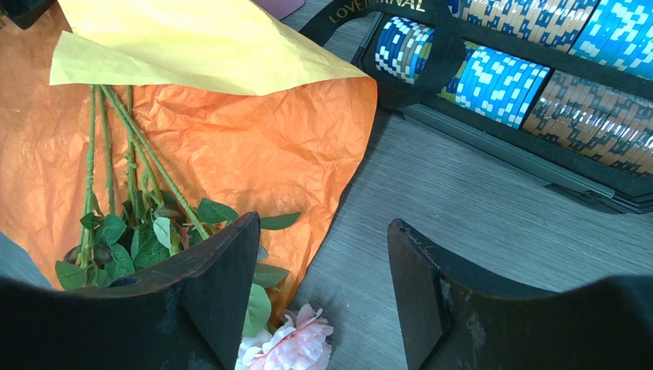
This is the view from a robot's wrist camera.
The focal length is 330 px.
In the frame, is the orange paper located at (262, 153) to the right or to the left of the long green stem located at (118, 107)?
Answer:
right
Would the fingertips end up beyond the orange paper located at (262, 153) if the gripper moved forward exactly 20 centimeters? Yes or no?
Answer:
Yes.
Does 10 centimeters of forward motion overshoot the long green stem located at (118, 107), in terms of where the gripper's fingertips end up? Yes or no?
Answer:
No.
